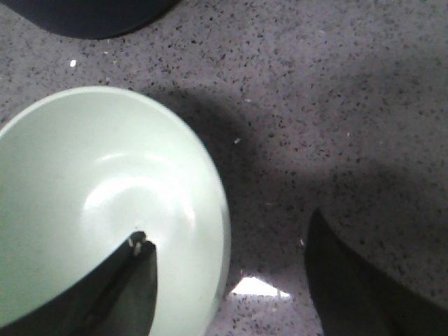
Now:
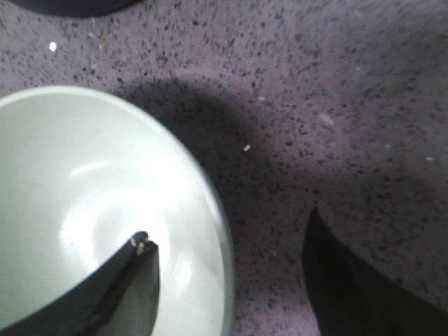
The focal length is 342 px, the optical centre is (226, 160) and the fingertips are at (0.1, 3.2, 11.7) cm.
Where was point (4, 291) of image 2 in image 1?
[31, 269]
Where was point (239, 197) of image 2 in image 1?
[231, 181]
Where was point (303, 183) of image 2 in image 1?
[283, 167]
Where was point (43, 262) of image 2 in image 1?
[64, 243]
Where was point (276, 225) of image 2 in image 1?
[262, 202]
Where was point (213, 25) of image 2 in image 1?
[207, 43]
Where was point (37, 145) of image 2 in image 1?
[66, 138]
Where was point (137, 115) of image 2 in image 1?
[158, 108]
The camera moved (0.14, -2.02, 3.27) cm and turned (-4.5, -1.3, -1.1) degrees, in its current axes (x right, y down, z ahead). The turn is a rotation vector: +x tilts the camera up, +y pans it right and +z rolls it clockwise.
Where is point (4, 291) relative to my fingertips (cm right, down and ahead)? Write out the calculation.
Match in image 1: (31, 269)
Lens distortion: small
With the camera's turn undone = (31, 269) rotated by (4.5, 1.3, 1.1) degrees = (43, 235)
Shift in y = 235 - 291 = -56 px
Pixels from centre = 235 - 160 = 75 px
Depth = (focal length * move down - pixels from centre * move ahead) / shift = (342 * (-2.02) - 75 * 3.27) / (-56) = (-690.84 - 245.25) / (-56) = -936.09 / (-56) = 16.7 cm
Right of the camera = (x - centre x) * depth / focal length = (4 - 226) * 16.7 / 342 = -10.8 cm
Down from the camera = (y - centre y) * depth / focal length = (291 - 160) * 16.7 / 342 = 6.4 cm
From the fingertips = (right, down, depth) - fingertips = (-10.8, 6.4, 16.7) - (0.1, 3.2, 11.7) = (-10.9, 3.2, 5.0) cm
Between the fingers? no
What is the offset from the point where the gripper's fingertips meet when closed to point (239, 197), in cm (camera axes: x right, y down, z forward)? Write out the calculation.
Match in image 1: (231, 181)
Lens distortion: small
With the camera's turn undone = (231, 181) rotated by (4.5, 1.3, 1.1) degrees = (239, 154)
Shift in y = 154 - 197 = -43 px
Pixels from centre = 154 - 160 = -6 px
Depth = (focal length * move down - pixels from centre * move ahead) / shift = (342 * (-2.02) - (-6) * 3.27) / (-43) = (-690.84 - (-19.62)) / (-43) = -671.22 / (-43) = 15.6 cm
Right of the camera = (x - centre x) * depth / focal length = (239 - 226) * 15.6 / 342 = 0.6 cm
Down from the camera = (y - centre y) * depth / focal length = (197 - 160) * 15.6 / 342 = 1.7 cm
From the fingertips = (right, down, depth) - fingertips = (0.6, 1.7, 15.6) - (0.1, 3.2, 11.7) = (0.5, -1.5, 3.9) cm
Between the fingers? no
